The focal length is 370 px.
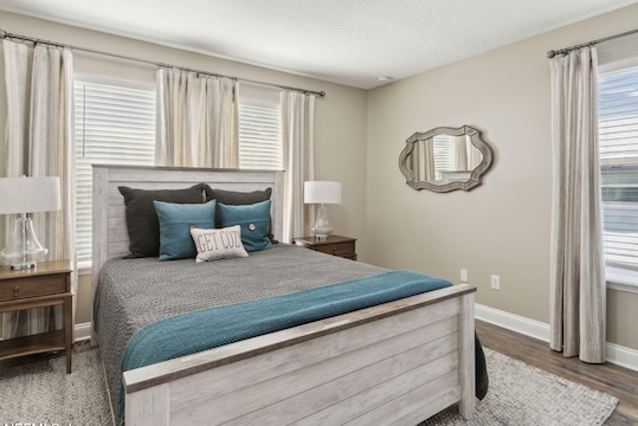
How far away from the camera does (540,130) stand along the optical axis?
293 centimetres

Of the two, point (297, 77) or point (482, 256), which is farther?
point (297, 77)

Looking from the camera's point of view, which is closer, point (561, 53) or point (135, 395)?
point (135, 395)

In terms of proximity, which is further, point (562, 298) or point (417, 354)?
point (562, 298)

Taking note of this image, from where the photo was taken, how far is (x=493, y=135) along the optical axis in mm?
3278

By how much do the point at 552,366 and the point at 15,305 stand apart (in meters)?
3.53

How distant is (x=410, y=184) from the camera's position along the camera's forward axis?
409cm

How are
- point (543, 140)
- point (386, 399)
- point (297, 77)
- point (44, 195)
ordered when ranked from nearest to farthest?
point (386, 399), point (44, 195), point (543, 140), point (297, 77)

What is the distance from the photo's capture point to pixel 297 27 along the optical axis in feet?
9.49

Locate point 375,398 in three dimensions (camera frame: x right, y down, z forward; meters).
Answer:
(0.25, 0.80, 1.62)

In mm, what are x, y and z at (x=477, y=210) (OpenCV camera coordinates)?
(1515, -31, 3443)

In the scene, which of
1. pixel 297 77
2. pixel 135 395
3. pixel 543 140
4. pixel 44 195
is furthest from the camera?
pixel 297 77

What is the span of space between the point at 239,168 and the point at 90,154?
3.97 feet

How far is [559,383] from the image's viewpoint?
226 cm

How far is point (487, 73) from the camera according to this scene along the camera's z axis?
10.8 ft

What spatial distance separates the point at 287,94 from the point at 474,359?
3.10 metres

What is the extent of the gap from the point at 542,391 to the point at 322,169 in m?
2.97

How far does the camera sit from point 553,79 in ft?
8.99

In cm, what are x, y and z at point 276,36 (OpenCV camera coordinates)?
(-36, -150, 306)

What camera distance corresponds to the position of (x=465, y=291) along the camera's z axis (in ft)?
6.35

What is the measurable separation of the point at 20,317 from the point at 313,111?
3.12 meters

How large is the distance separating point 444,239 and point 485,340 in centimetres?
110

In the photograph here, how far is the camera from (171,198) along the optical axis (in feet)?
9.75
